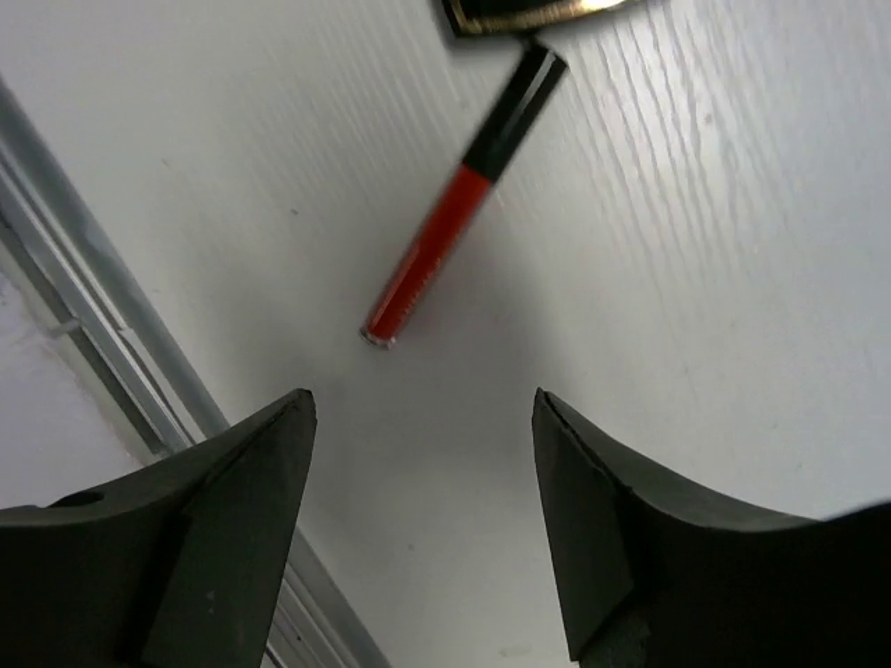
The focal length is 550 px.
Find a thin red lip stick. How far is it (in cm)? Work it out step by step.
Location: (539, 70)
Edge pixels: (372, 343), (551, 50)
Span in pixels = sqrt((551 - 372)**2 + (343 - 50)**2) = 343 px
Physical span ~ 10.4 cm
Depth = focal length * physical span / span in pixels = 550 * 10.4 / 343 = 16.7 cm
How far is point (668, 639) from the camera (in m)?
0.07
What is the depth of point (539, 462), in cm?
14.2
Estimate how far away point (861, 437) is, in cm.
18.4
